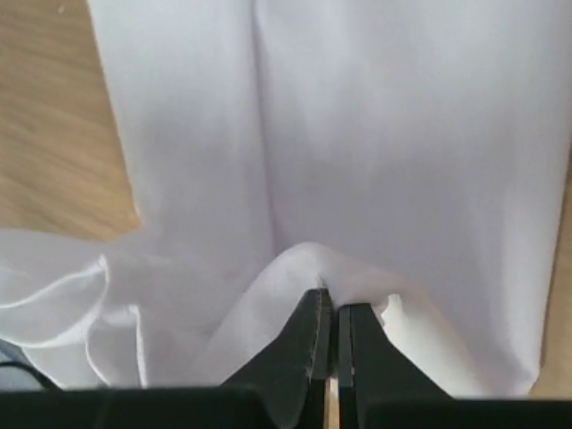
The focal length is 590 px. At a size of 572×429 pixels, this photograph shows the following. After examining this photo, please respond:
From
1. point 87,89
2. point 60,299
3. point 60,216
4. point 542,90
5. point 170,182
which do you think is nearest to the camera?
point 542,90

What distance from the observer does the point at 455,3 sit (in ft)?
0.526

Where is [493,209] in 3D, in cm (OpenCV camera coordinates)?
(6.5, -0.2, 17.9)

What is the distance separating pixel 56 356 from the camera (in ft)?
0.717

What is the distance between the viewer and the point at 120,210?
34.6 centimetres

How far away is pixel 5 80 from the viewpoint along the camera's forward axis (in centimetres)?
36.8

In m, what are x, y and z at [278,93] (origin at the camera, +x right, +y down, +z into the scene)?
(-0.002, -0.044, 0.218)

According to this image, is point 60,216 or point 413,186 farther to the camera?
point 60,216

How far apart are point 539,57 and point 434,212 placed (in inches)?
2.40

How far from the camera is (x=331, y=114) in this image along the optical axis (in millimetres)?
206

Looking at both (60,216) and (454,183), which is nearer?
(454,183)

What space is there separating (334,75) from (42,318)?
0.132 metres

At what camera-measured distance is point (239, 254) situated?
0.841 feet

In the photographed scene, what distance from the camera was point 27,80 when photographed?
0.351 meters

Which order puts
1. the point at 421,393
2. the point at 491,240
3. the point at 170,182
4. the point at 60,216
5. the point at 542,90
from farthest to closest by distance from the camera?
1. the point at 60,216
2. the point at 170,182
3. the point at 491,240
4. the point at 542,90
5. the point at 421,393

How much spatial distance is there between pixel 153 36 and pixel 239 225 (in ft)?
0.283

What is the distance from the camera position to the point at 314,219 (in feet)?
0.764

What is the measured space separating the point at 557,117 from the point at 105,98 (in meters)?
0.225

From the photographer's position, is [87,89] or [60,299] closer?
[60,299]

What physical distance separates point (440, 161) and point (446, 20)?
0.043m

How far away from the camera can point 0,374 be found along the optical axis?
2.167 ft

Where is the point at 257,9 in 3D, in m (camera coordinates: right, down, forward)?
(-0.010, -0.071, 0.208)

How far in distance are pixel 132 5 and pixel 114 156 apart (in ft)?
0.310
